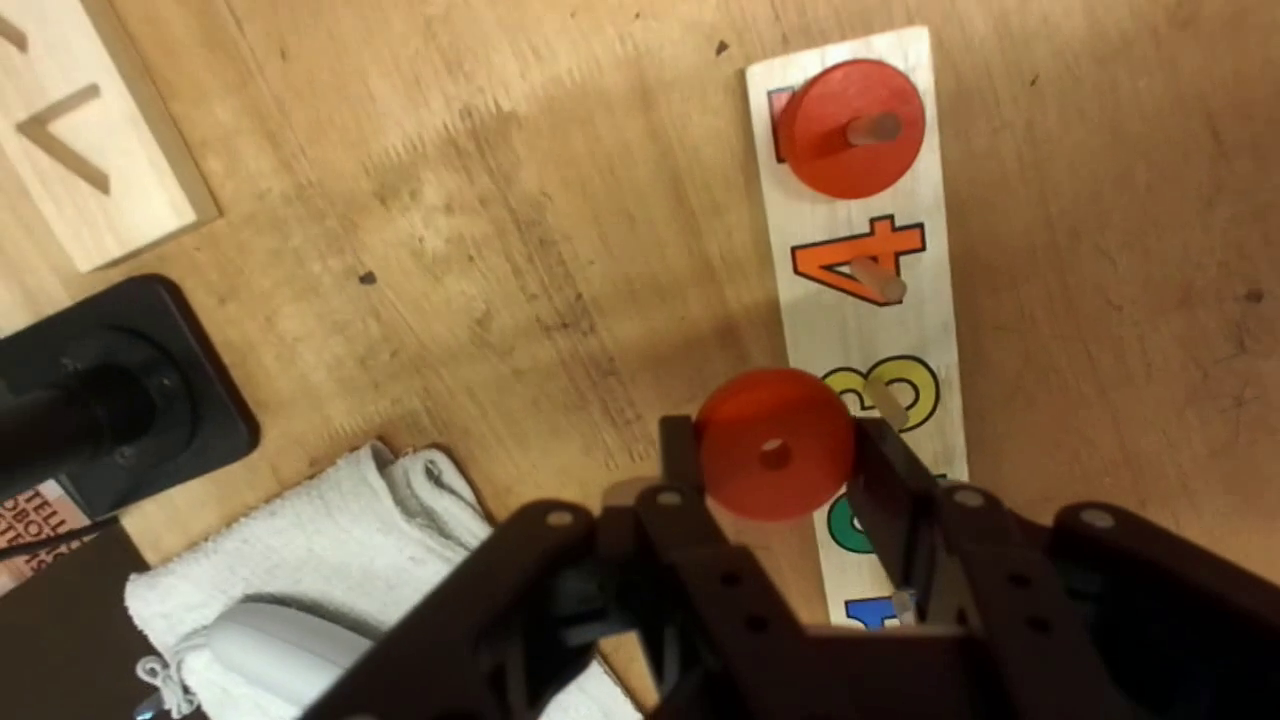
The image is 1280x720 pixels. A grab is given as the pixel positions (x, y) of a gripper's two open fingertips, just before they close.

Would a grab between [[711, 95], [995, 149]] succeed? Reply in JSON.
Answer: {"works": true}

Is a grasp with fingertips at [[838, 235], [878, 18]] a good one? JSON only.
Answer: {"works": true}

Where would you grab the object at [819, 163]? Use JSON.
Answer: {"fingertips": [[844, 24], [851, 230]]}

